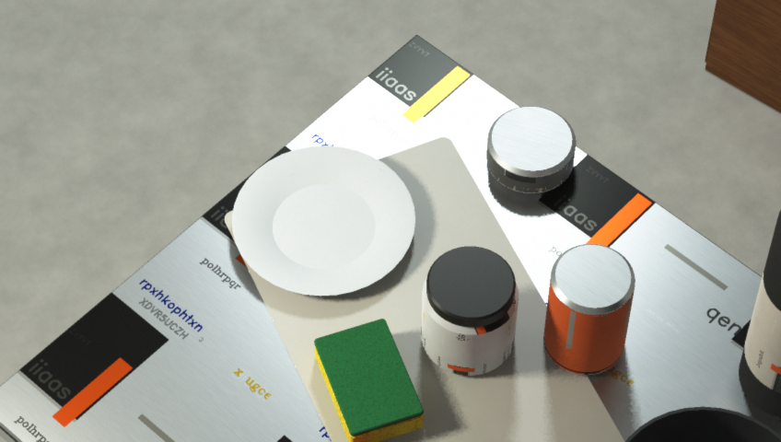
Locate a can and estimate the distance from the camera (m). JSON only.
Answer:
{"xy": [588, 308], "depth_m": 1.849}

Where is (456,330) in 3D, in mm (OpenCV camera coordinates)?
(58, 95, 1874)

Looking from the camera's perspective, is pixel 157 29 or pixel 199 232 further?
pixel 157 29

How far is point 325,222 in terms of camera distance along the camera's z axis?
2.029 m

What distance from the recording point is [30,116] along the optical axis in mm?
3238

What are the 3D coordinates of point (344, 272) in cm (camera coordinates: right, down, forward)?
(-4.2, 4.7, 199.1)

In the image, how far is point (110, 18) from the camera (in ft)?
10.989

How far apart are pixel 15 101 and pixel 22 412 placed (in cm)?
140.6

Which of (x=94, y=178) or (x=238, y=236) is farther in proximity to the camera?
(x=94, y=178)

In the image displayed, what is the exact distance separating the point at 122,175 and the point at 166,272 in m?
1.194

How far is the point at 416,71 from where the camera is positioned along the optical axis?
7.020 feet

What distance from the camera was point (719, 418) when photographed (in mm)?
1816

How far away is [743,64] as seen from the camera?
3221mm

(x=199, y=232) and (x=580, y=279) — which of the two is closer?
(x=580, y=279)

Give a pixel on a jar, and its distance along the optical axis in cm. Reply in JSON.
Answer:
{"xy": [469, 310], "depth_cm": 186.4}

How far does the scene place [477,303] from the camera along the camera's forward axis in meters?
1.868

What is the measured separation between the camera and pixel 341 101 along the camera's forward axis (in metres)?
2.118

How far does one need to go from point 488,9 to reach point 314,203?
137.5 centimetres

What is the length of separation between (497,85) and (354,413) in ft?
4.783
